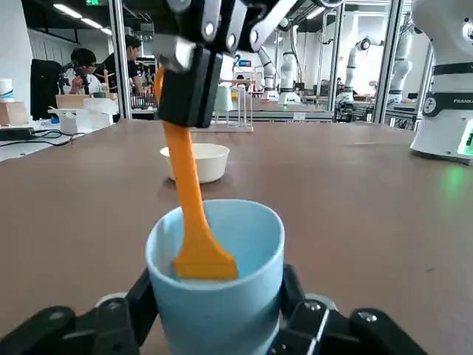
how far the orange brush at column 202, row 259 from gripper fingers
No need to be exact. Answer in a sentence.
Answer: The orange brush at column 202, row 259 is 2 cm away.
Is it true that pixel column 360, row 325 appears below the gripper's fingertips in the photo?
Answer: Yes.
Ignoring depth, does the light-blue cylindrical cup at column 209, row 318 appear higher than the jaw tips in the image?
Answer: No.
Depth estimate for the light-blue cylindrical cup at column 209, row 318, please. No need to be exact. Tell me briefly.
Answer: Depth: 11 cm.
